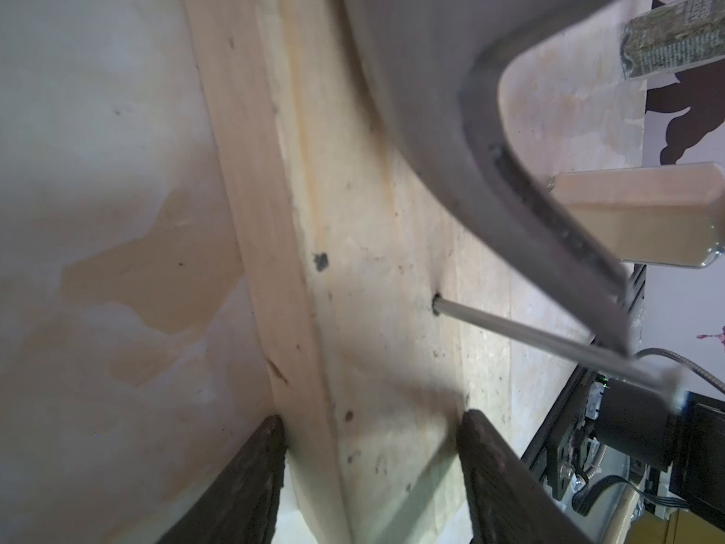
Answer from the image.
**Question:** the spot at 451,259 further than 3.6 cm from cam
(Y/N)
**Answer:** Y

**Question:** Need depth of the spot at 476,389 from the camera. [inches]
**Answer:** roughly 4 in

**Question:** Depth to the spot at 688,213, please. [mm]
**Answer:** roughly 149 mm

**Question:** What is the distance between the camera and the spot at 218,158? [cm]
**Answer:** roughly 8 cm

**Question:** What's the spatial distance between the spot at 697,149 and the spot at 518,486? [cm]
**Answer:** roughly 60 cm

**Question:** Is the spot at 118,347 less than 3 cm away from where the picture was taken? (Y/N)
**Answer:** N

